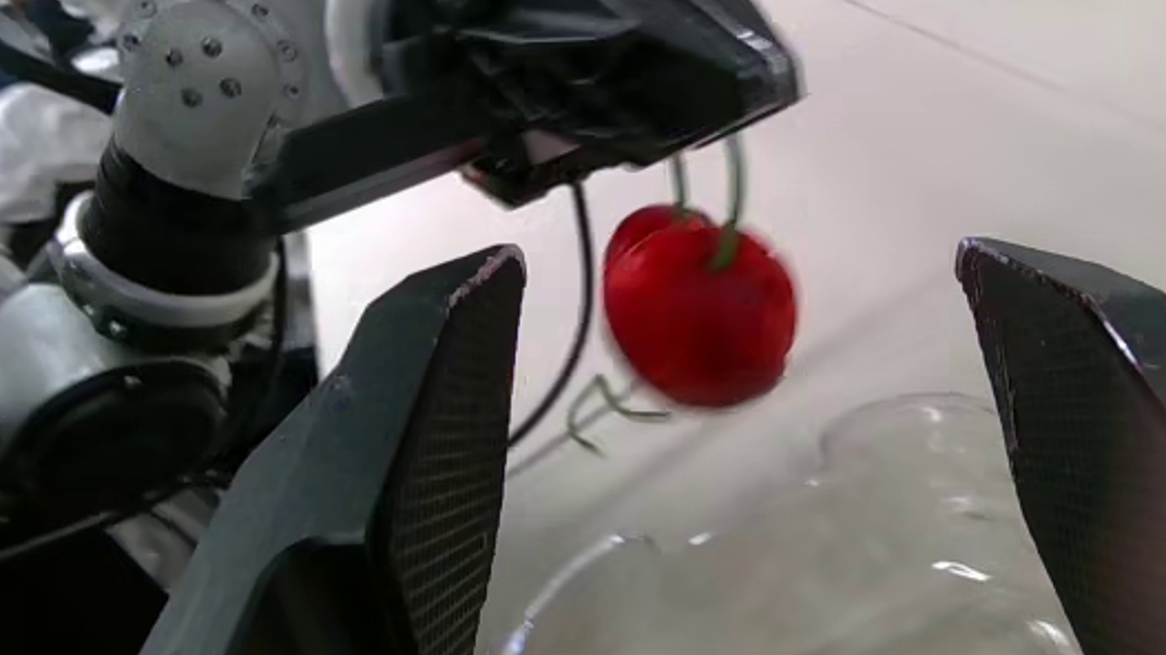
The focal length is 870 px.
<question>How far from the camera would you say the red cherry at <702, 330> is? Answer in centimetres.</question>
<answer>14.6 cm</answer>
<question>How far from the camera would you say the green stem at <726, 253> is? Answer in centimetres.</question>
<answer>14.8 cm</answer>
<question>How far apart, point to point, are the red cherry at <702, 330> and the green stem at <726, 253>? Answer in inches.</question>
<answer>0.5 in</answer>
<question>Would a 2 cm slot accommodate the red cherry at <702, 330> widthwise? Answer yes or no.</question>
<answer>no</answer>
